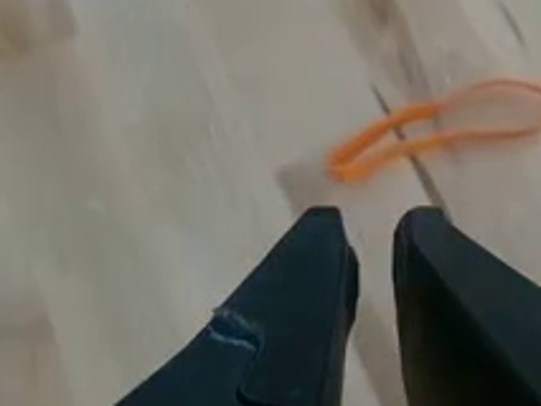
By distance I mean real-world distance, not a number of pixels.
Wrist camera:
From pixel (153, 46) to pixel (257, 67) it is 4.0 centimetres.
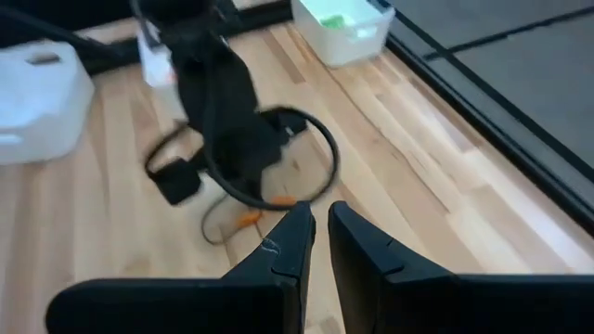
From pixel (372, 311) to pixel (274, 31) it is 67.4 centimetres.
